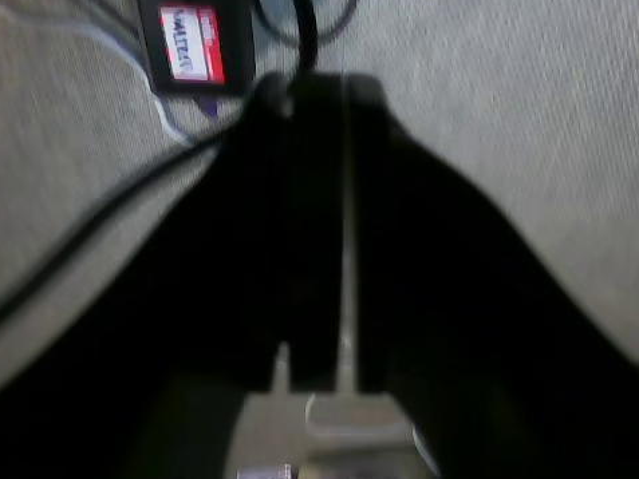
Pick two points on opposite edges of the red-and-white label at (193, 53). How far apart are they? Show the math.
Physical size ≈ 6.7 cm
Edge pixels: (186, 5), (198, 80)
Size in pixels = sqrt((198 - 186)^2 + (80 - 5)^2) = 76 px
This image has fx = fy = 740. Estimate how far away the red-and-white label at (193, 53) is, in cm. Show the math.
Distance from the camera = focal length * physical size / size in pixels = 740 * 6.7 / 76 = 65.2 cm
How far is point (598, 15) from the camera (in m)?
0.654
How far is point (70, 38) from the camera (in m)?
0.652
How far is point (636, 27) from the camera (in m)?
0.662
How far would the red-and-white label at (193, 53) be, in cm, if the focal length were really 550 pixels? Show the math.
Distance from the camera = focal length * physical size / size in pixels = 550 * 6.7 / 76 = 48.5 cm
